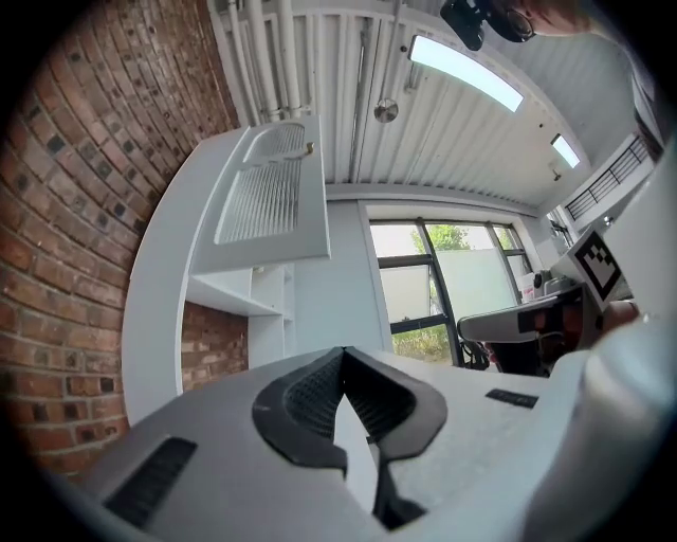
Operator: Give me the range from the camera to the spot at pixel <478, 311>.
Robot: 74.5 in
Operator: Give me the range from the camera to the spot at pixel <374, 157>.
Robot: 68.0 in
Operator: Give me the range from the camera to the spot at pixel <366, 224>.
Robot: 77.0 in
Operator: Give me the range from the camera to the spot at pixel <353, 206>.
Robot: 81.3 in
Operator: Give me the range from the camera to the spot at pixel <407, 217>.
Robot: 92.7 in
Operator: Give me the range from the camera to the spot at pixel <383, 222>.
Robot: 92.7 in
